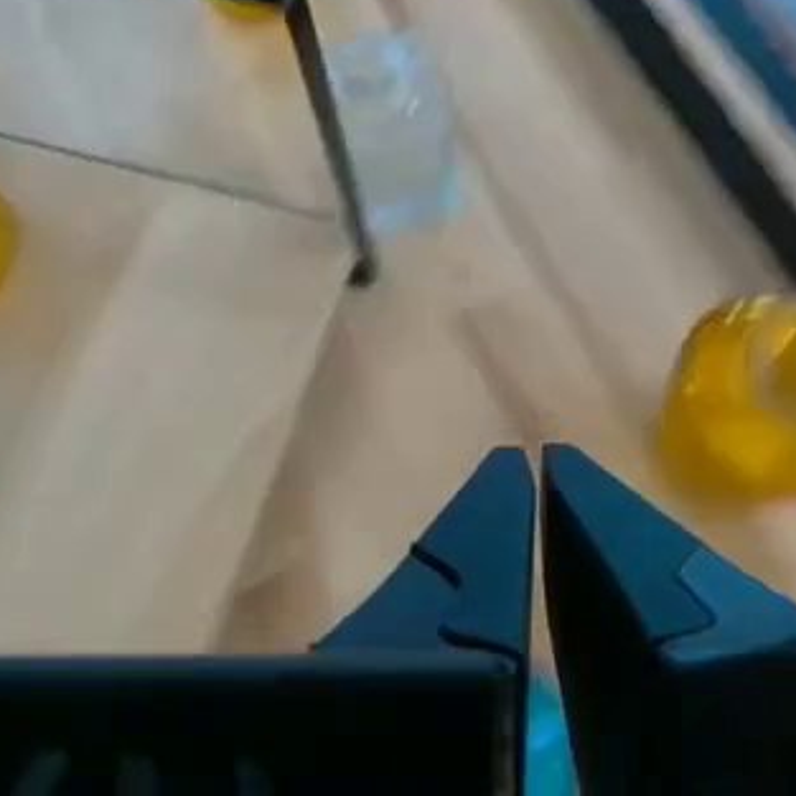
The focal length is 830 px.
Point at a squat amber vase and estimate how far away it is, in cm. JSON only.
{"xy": [779, 398], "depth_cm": 26.1}
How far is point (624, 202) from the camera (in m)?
0.392
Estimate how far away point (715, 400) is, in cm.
27.6
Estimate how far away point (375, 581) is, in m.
0.338
